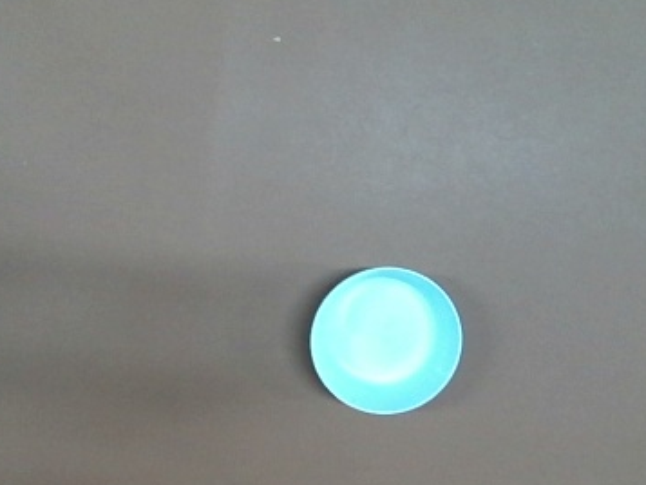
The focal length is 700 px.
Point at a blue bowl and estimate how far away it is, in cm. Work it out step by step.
Position in the image: (386, 326)
Opposite edges: (310, 341), (462, 341)
Size in the image = 462 - 310 = 152 px
Physical size ≈ 12.2 cm
Depth = focal length · physical size / size in the image = 700 · 12.2 / 152 = 56.2 cm
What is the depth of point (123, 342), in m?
0.610
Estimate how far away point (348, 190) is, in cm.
57.5
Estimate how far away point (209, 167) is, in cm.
57.7
